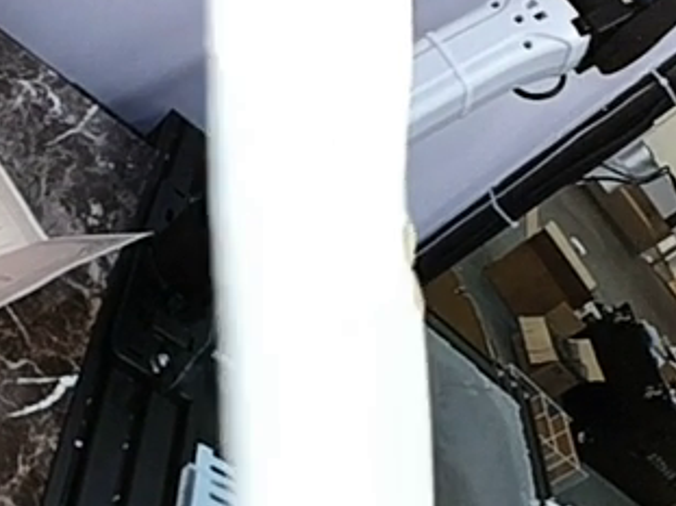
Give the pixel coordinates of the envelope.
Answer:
[311, 342]

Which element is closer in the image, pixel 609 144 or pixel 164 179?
pixel 164 179

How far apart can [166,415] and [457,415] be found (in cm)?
38.3

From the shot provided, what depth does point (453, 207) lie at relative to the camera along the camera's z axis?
0.734 meters

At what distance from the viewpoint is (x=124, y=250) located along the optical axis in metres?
0.506

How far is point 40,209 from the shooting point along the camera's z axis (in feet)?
1.530

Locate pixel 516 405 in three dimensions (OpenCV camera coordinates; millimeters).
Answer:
(221, 185, 889)

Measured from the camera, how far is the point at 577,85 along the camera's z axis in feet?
2.150

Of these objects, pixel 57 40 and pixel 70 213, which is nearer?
pixel 70 213

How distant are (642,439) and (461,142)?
2.991 metres

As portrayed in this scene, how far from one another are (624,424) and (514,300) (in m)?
0.815

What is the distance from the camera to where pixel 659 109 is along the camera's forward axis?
0.646 meters

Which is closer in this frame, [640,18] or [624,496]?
[640,18]

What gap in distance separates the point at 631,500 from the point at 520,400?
117.78 inches

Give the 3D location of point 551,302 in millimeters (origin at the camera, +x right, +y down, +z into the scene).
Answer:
(1049, 236, 3573)

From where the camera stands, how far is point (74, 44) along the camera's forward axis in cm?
61.7

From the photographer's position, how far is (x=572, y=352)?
3452 mm

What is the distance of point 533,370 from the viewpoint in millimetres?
3276
